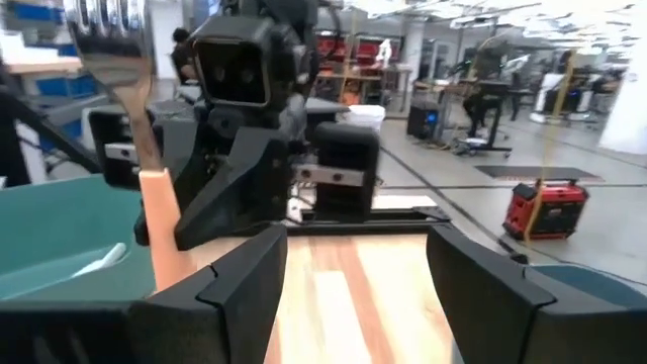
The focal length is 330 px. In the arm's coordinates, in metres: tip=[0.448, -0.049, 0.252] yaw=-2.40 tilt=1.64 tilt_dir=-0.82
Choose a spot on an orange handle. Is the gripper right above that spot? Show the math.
Orange handle: pixel (174, 266)
Where the gripper would land: below the image
Offset right in the image: about -0.078 m
Offset up in the image: about 0.031 m
Image right, in the arm's axes = (cos(yaw), sin(yaw)) = (cos(-2.40), sin(-2.40)) = (-0.737, -0.675)
Image up, in the arm's axes = (-sin(yaw), cos(yaw)) = (0.675, -0.737)
Move = offset right * image right + offset up * image up = -0.078 * (-0.737, -0.675) + 0.031 * (0.675, -0.737) = (0.078, 0.030) m
Target = tip + move = (0.448, -0.049) + (0.078, 0.030) = (0.526, -0.019) m
Distance to move = sqrt(0.078^2 + 0.030^2) = 0.084 m
Lined up (within 0.02 m)? 0.084 >= 0.02, so no
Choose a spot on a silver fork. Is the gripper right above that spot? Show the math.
Silver fork: pixel (106, 21)
Where the gripper would land: below the image
Offset right in the image: about -0.085 m
Offset up in the image: about 0.014 m
Image right, in the arm's axes = (cos(yaw), sin(yaw)) = (cos(-2.40), sin(-2.40)) = (-0.737, -0.675)
Image up, in the arm's axes = (-sin(yaw), cos(yaw)) = (0.675, -0.737)
Move = offset right * image right + offset up * image up = -0.085 * (-0.737, -0.675) + 0.014 * (0.675, -0.737) = (0.072, 0.047) m
Target = tip + move = (0.448, -0.049) + (0.072, 0.047) = (0.520, -0.002) m
Distance to move = sqrt(0.072^2 + 0.047^2) = 0.086 m
Lined up (within 0.02 m)? 0.086 >= 0.02, so no
